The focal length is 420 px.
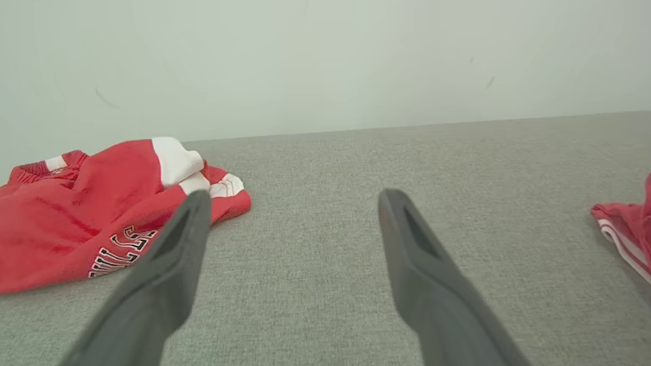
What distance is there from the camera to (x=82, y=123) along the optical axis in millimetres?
624

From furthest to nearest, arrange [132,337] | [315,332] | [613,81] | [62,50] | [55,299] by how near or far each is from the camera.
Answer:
1. [613,81]
2. [62,50]
3. [55,299]
4. [315,332]
5. [132,337]

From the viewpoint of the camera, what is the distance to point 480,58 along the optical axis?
0.627 meters

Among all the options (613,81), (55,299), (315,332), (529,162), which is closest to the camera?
(315,332)

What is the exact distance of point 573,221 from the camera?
307 mm

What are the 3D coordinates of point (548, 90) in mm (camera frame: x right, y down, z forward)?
(333, -138, 655)

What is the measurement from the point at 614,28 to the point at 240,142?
551 mm

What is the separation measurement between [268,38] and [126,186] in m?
0.348

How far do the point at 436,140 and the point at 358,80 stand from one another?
0.223m

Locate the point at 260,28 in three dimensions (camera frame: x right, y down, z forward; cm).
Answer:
(-8.9, -21.5, 58.6)

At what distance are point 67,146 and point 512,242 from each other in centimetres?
64.4

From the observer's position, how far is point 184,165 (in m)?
0.321

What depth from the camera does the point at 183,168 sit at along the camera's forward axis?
320mm

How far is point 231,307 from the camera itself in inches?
9.98

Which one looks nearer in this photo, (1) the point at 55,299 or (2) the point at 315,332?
(2) the point at 315,332

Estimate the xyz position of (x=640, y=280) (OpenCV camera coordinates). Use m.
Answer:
(0.188, 0.059, 0.260)

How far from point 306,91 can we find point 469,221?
0.381 meters

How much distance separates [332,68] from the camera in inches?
24.29

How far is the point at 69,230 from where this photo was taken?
29.8 centimetres

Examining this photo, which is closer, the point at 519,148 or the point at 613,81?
the point at 519,148

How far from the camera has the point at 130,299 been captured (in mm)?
73

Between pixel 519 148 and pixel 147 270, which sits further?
pixel 519 148

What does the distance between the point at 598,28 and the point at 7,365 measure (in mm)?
765
